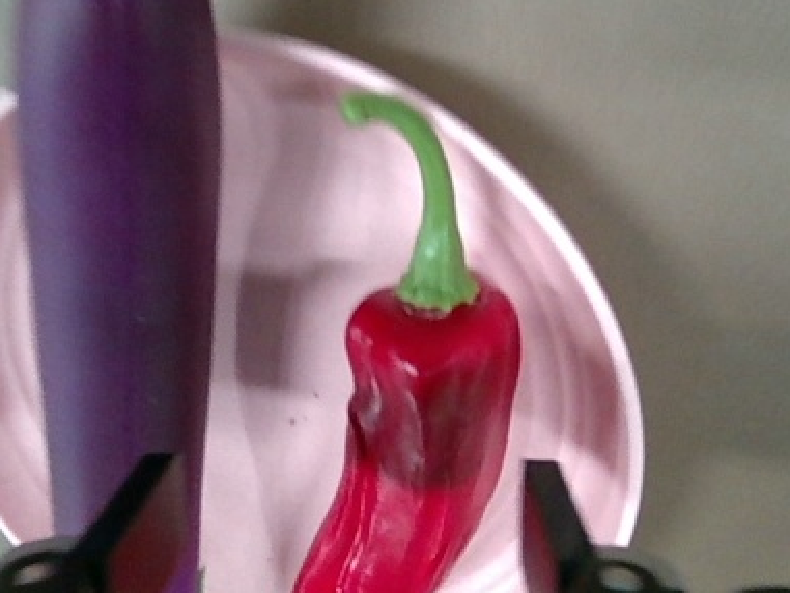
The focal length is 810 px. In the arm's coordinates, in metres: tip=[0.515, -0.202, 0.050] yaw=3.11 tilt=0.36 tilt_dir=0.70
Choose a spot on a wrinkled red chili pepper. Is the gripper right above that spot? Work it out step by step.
Wrinkled red chili pepper: at (413, 486)
Going straight down, the gripper lands at: (371, 480)
Offset right in the image ≈ 0.011 m
Offset up in the image ≈ 0.002 m
Image right, in the arm's axes = (cos(yaw), sin(yaw)) = (cos(3.11), sin(3.11)) = (-1.000, 0.032)
Image up, in the arm's axes = (-sin(yaw), cos(yaw)) = (-0.032, -1.000)
Move = offset right * image right + offset up * image up = 0.011 * (-1.000, 0.032) + 0.002 * (-0.032, -1.000) = (-0.011, -0.002) m
Target = tip + move = (0.515, -0.202) + (-0.011, -0.002) = (0.504, -0.204) m
Distance to move = sqrt((-0.011)^2 + (-0.002)^2) = 0.011 m
Lined up (within 0.02 m)? 0.011 < 0.02, so yes
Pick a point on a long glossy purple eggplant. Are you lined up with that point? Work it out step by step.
Long glossy purple eggplant: at (115, 235)
Going straight down, the gripper lands at: (371, 480)
Offset right in the image ≈ -0.040 m
Offset up in the image ≈ 0.063 m
Image right, in the arm's axes = (cos(yaw), sin(yaw)) = (cos(3.11), sin(3.11)) = (-1.000, 0.032)
Image up, in the arm's axes = (-sin(yaw), cos(yaw)) = (-0.032, -1.000)
Move = offset right * image right + offset up * image up = -0.040 * (-1.000, 0.032) + 0.063 * (-0.032, -1.000) = (0.038, -0.064) m
Target = tip + move = (0.515, -0.202) + (0.038, -0.064) = (0.553, -0.266) m
Distance to move = sqrt(0.038^2 + (-0.064)^2) = 0.074 m
Lined up (within 0.02 m)? 0.074 >= 0.02, so no
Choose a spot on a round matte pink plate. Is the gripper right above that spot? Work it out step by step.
Round matte pink plate: at (571, 336)
Going straight down, the gripper lands at: (371, 480)
Offset right in the image ≈ 0.041 m
Offset up in the image ≈ 0.029 m
Image right, in the arm's axes = (cos(yaw), sin(yaw)) = (cos(3.11), sin(3.11)) = (-1.000, 0.032)
Image up, in the arm's axes = (-sin(yaw), cos(yaw)) = (-0.032, -1.000)
Move = offset right * image right + offset up * image up = 0.041 * (-1.000, 0.032) + 0.029 * (-0.032, -1.000) = (-0.042, -0.028) m
Target = tip + move = (0.515, -0.202) + (-0.042, -0.028) = (0.473, -0.230) m
Distance to move = sqrt((-0.042)^2 + (-0.028)^2) = 0.050 m
Lined up (within 0.02 m)? 0.050 >= 0.02, so no
